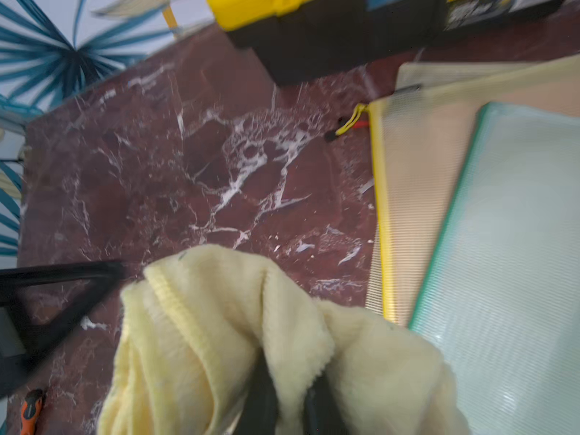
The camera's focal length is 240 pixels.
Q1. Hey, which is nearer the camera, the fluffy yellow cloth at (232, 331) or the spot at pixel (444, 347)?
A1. fluffy yellow cloth at (232, 331)

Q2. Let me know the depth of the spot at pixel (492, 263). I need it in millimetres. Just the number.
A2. 260

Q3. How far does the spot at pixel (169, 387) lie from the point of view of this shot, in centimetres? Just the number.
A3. 6.9

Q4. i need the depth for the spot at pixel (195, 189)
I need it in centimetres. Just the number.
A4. 40.7

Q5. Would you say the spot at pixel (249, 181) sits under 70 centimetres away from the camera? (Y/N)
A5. Y

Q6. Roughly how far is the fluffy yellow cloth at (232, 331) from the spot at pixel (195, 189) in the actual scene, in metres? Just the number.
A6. 0.365

